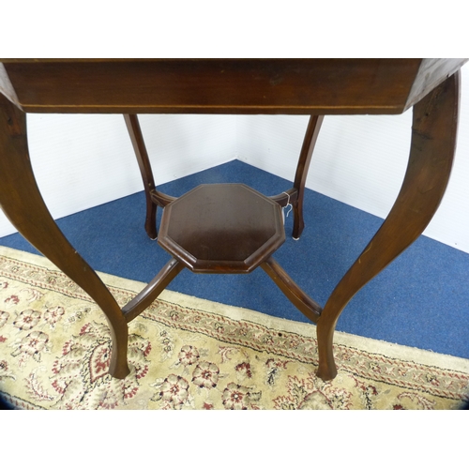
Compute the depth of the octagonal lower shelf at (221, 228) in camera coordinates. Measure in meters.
Looks like 1.165 meters.

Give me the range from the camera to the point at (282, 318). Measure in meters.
Somewhere near 1.282 meters.

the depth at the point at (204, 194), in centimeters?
Roughly 127.7 centimeters from the viewpoint.

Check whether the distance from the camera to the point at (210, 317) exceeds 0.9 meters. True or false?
True

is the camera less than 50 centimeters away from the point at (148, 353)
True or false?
False

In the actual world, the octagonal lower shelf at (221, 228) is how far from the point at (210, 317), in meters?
It comes to 0.259 meters.

